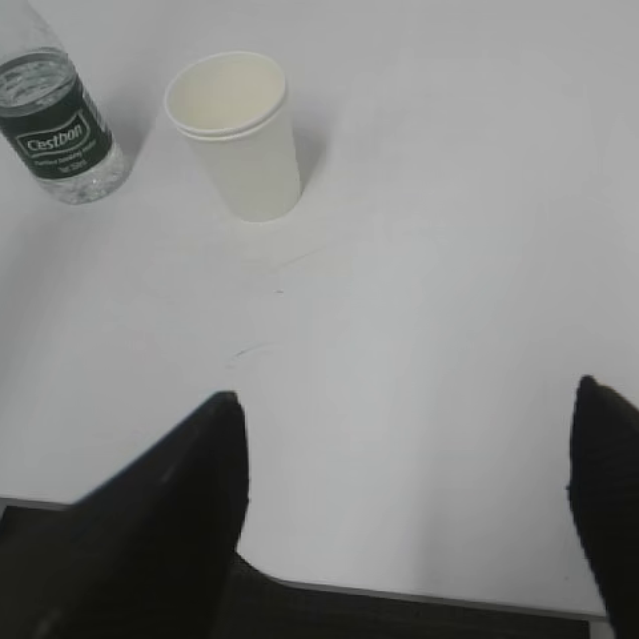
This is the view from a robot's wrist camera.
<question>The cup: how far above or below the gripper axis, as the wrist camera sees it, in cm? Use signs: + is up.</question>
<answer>1.5</answer>
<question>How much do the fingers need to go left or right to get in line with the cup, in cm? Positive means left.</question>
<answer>10.6</answer>
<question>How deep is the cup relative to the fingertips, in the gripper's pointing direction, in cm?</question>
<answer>32.5</answer>
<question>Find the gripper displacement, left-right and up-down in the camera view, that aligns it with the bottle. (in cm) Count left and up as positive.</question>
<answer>[21.4, 1.3]</answer>
